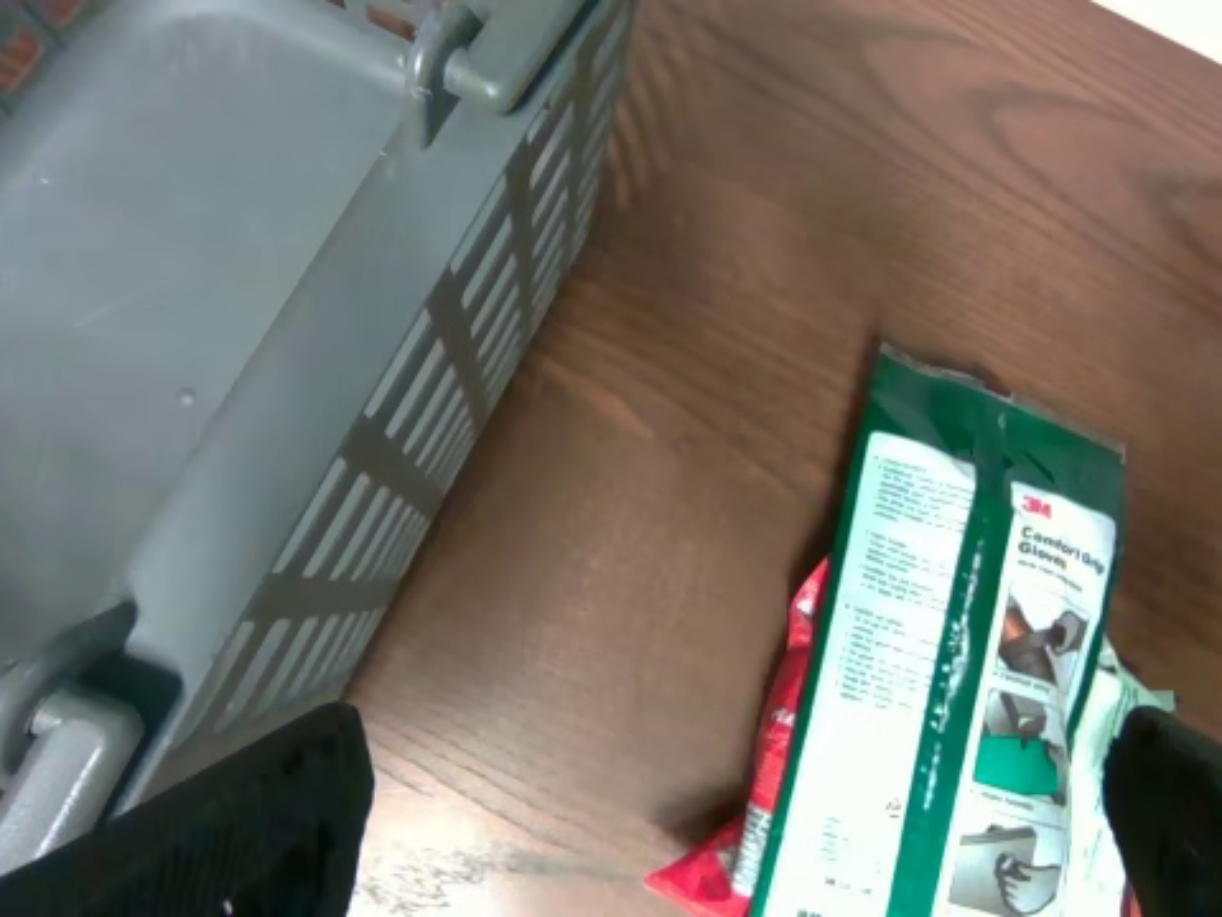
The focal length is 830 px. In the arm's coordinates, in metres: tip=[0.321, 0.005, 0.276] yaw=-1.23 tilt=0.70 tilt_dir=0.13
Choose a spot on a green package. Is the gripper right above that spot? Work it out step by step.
Green package: at (920, 818)
Going straight down, the gripper lands at: (614, 674)
Error right in the picture ≈ 0.122 m
Error up in the picture ≈ -0.054 m
Picture right, in the arm's axes = (cos(yaw), sin(yaw)) = (cos(-1.23), sin(-1.23)) = (0.334, -0.942)
Picture up, in the arm's axes = (-sin(yaw), cos(yaw)) = (0.942, 0.334)
Move = error right × picture right + error up × picture up = 0.122 × (0.334, -0.942) + (-0.054) × (0.942, 0.334) = (-0.010, -0.133) m
Target = tip + move = (0.321, 0.005) + (-0.010, -0.133) = (0.311, -0.128) m
Distance to move = √((-0.010)² + (-0.133)²) = 0.133 m
Lined up (within 0.02 m)? 0.133 ≥ 0.02, so no
